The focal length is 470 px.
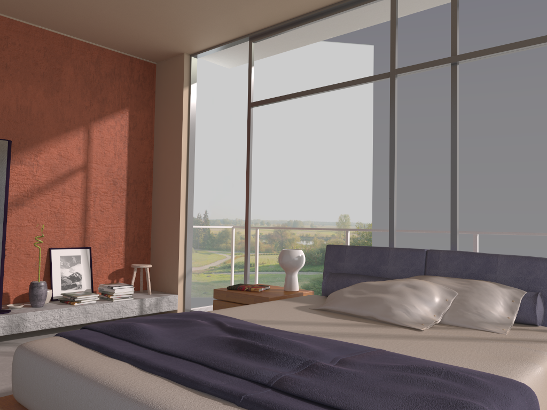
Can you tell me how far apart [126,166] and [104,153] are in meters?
0.31

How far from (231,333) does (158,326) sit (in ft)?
1.33

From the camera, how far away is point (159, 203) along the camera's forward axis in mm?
5884

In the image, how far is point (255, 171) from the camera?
22877 millimetres

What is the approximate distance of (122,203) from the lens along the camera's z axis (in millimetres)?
5682

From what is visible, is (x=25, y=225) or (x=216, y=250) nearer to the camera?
(x=25, y=225)

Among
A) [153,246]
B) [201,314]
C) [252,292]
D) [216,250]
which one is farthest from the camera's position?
[216,250]

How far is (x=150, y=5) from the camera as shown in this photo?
4.46 meters

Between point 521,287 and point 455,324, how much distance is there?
0.57 meters

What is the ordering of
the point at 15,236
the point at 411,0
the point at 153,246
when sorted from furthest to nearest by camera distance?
1. the point at 153,246
2. the point at 15,236
3. the point at 411,0

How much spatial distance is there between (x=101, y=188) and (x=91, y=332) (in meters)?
3.53

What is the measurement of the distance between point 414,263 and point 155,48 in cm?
399

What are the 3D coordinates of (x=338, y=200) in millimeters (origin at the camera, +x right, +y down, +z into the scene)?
(3215, -225, 23468)

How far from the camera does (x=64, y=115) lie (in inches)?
204

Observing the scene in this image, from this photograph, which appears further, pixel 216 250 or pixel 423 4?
pixel 216 250

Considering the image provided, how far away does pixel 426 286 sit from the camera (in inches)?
109

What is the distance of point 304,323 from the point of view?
2588 mm

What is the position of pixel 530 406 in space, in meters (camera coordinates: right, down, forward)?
(0.85, 0.66, 1.56)

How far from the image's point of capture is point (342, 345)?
205 centimetres

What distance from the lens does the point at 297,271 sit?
154 inches

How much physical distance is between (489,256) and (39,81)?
460cm

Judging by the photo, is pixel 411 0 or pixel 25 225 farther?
pixel 25 225

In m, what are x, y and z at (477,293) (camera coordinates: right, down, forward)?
(1.17, 0.51, 2.71)
